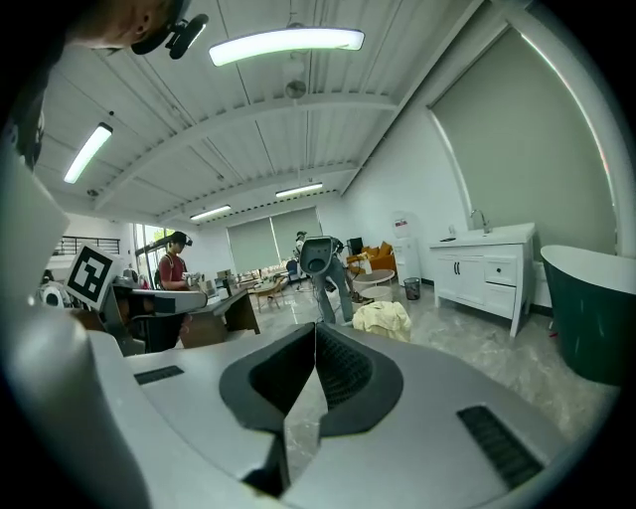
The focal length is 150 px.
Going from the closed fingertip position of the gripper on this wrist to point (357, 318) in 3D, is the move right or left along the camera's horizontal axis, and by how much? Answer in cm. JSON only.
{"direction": "right", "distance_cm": 11.9}

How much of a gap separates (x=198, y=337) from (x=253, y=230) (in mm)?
3884

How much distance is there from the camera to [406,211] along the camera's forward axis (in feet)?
7.54

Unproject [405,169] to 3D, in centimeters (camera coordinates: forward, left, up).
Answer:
(203.5, -140.4, 132.8)

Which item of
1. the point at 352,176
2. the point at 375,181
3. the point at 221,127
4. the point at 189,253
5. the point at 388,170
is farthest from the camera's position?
the point at 189,253

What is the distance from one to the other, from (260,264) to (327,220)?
8.123ft

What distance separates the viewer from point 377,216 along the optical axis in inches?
129.67

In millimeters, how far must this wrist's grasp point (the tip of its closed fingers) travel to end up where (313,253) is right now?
1316

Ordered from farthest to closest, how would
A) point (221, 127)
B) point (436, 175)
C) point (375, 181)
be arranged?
point (375, 181), point (436, 175), point (221, 127)

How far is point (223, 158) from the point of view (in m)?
2.05

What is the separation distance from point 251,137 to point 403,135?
232.8 cm

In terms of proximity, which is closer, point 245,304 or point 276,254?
point 245,304

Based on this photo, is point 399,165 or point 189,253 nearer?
point 399,165

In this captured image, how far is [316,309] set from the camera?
7.860ft

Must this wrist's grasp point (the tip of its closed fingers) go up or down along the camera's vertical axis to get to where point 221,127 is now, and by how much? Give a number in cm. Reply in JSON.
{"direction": "up", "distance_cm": 149.0}

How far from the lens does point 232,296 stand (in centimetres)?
129.9

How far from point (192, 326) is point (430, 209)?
302.5 centimetres

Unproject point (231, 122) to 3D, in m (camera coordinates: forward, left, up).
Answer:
(1.245, 0.992, 1.472)

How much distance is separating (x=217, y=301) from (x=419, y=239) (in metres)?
2.82

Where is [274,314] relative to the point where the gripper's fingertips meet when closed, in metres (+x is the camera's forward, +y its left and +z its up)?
(2.419, 0.775, -1.068)

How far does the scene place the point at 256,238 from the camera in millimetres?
4432

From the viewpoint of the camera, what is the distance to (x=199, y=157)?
1796mm

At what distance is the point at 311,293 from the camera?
331.1 cm

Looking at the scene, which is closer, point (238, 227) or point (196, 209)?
point (196, 209)

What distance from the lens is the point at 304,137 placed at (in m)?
2.14

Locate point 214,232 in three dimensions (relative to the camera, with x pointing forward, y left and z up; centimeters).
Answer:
(429.8, 338.7, 65.3)

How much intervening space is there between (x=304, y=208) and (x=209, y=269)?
3.75 meters
